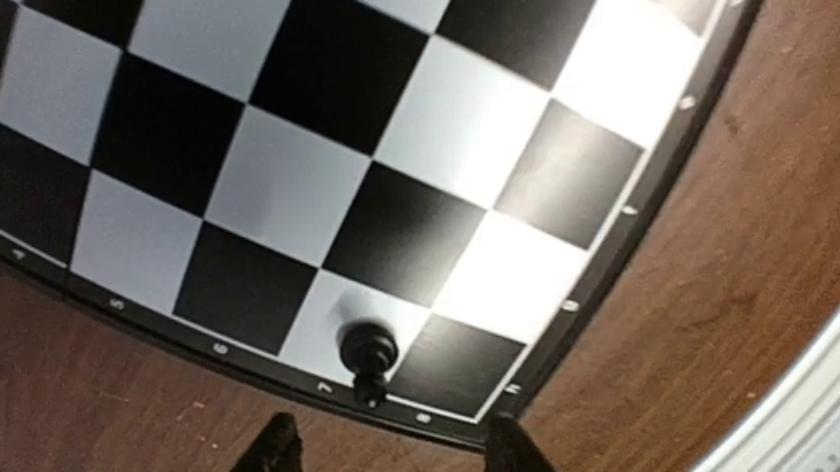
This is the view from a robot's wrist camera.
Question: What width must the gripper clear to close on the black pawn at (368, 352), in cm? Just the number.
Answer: 1.3

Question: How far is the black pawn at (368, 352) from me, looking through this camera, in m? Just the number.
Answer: 0.134

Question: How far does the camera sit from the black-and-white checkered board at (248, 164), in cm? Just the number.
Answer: 12.4

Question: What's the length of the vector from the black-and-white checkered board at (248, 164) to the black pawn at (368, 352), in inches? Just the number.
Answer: 2.2

